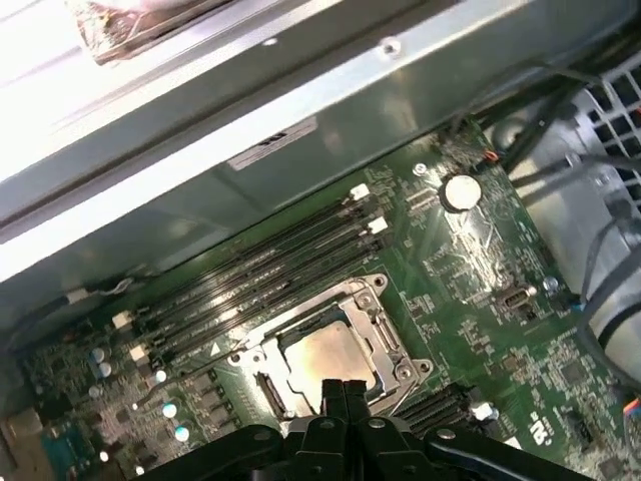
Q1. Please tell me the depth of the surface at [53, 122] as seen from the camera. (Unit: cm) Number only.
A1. 26.0

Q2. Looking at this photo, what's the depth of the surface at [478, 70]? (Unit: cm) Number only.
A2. 16.2

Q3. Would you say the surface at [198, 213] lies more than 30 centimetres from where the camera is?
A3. No

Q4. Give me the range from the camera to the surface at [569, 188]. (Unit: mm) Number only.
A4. 246

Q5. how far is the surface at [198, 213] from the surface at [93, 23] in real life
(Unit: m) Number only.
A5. 0.184

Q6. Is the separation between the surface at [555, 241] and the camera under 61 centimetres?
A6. Yes

